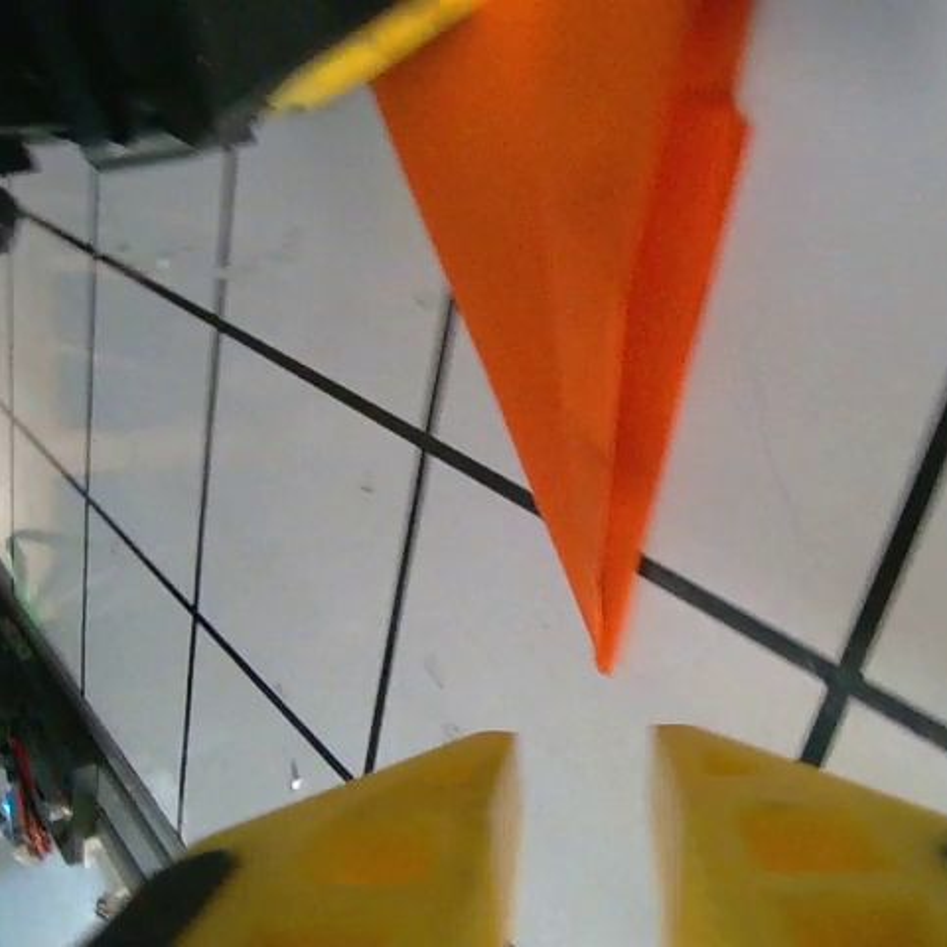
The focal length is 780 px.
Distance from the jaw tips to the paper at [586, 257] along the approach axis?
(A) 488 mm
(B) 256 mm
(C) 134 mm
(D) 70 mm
D
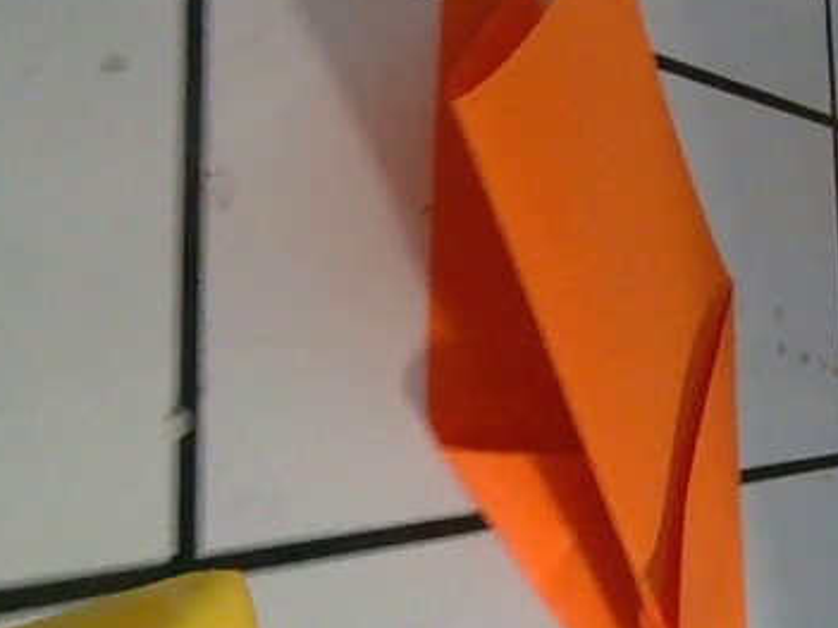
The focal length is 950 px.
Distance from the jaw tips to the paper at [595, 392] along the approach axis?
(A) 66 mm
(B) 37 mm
A
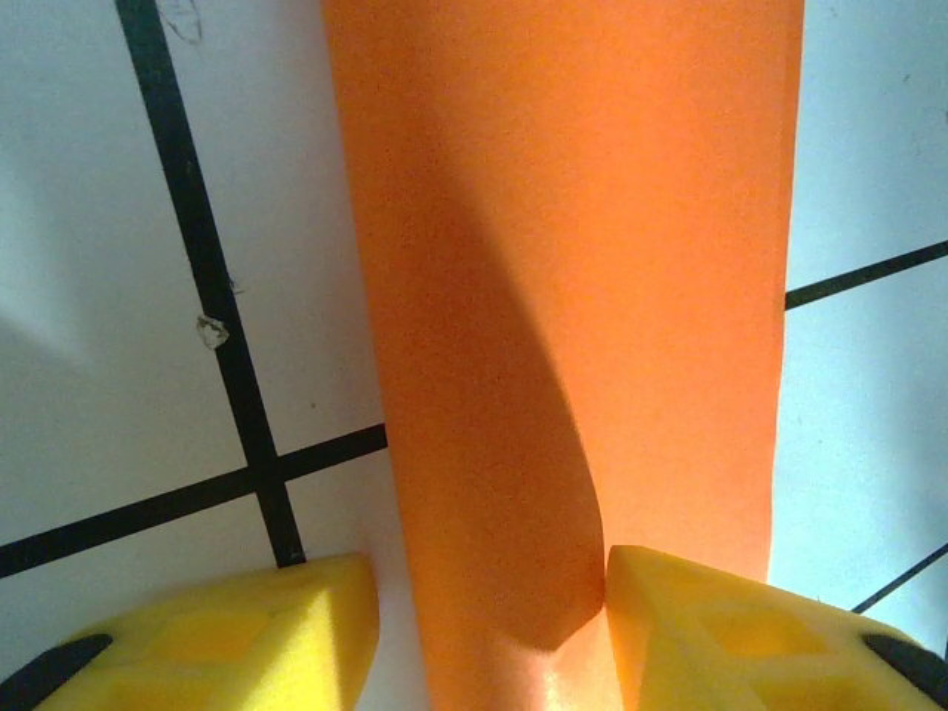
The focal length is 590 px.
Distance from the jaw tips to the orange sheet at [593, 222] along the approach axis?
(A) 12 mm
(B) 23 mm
B
